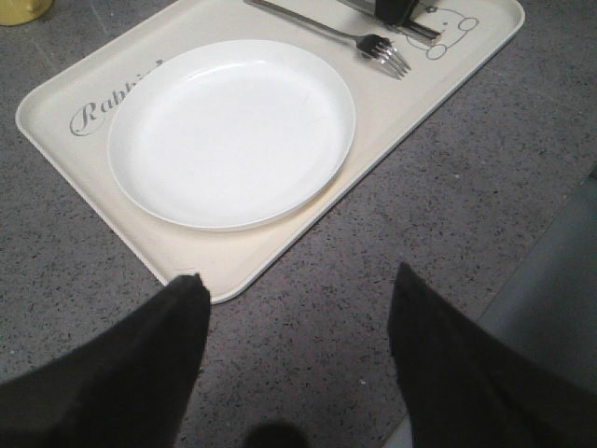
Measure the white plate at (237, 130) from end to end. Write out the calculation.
Actual size ≈ 18.2 cm
Edge pixels: (109, 134), (353, 134)
Size in pixels = 353 − 109 = 244 px
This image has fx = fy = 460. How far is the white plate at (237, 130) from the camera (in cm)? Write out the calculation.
Distance = focal length × actual size / size in pixels = 460 × 18.2 / 244 = 34.3 cm
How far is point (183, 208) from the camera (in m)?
0.322
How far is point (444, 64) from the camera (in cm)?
38.3
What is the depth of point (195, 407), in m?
0.255
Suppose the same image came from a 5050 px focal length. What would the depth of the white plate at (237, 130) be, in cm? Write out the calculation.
Distance = focal length × actual size / size in pixels = 5050 × 18.2 / 244 = 376.7 cm
